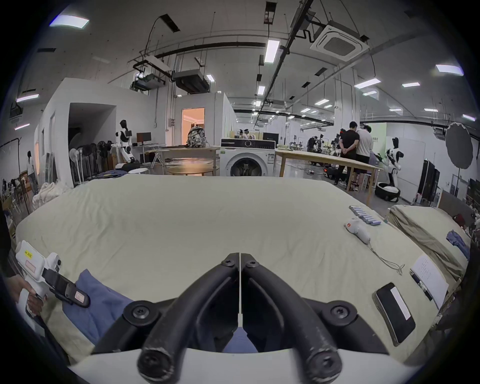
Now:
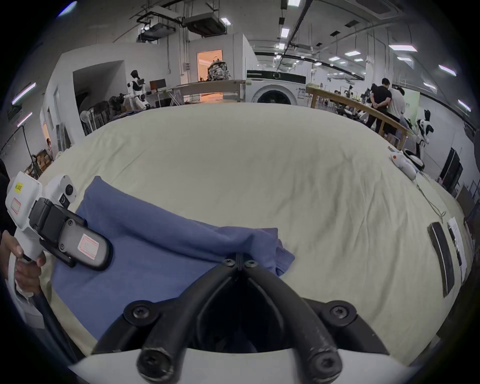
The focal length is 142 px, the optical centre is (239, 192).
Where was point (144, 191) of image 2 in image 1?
[131, 286]
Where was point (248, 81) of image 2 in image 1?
[222, 150]
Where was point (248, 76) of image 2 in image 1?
[222, 144]
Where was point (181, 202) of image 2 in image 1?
[157, 299]
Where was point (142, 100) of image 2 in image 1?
[128, 152]
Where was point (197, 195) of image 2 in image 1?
[166, 295]
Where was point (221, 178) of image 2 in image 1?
[182, 283]
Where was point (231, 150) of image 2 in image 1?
[191, 254]
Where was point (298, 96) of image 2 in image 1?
[268, 162]
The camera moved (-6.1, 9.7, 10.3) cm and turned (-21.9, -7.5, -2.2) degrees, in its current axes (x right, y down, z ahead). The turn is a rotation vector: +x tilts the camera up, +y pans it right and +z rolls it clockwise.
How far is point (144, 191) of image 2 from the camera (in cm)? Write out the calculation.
Match in image 1: (131, 286)
Lens distortion: too large to triangulate
Depth by eye ≈ 18.0 cm
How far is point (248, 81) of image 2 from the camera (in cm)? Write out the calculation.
Match in image 1: (222, 150)
Lens distortion: too large to triangulate
Depth by eye ≈ 110.2 cm
